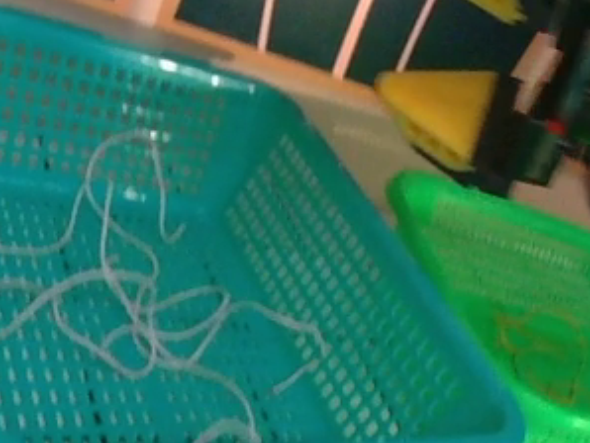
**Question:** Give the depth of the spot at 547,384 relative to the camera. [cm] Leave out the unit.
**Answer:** 61.8

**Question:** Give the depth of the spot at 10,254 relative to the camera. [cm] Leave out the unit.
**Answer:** 47.6

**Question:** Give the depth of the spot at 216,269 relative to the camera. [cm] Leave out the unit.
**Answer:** 55.4

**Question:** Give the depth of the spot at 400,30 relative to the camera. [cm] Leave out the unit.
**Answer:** 66.1

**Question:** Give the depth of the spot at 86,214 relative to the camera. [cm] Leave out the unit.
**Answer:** 54.1

